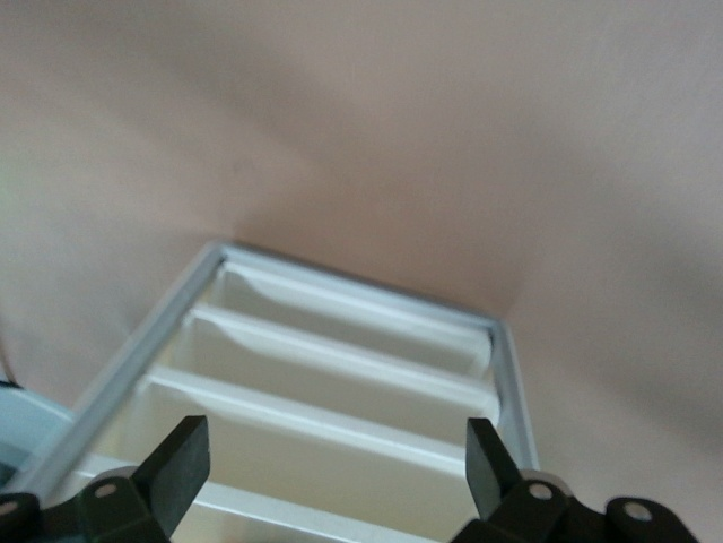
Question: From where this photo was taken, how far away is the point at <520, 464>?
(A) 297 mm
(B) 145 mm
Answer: A

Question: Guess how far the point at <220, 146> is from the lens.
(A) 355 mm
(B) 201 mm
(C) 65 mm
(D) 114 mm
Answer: A

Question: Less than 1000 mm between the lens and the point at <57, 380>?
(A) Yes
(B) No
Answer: A

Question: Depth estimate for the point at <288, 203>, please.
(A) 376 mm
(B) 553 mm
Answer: A

